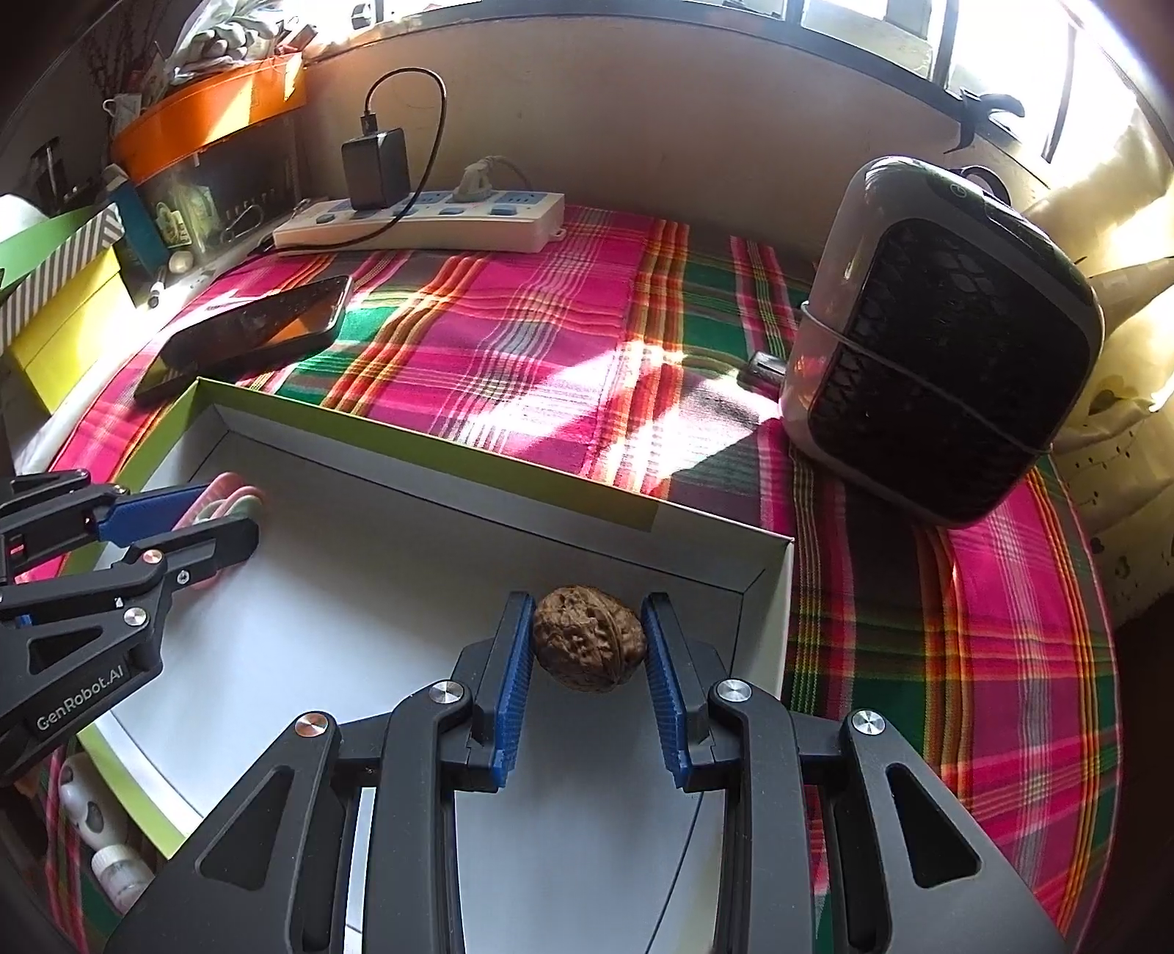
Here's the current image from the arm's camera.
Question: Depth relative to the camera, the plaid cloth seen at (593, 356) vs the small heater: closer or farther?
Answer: farther

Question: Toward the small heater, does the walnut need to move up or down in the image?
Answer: up

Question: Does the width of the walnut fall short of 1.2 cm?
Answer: nope

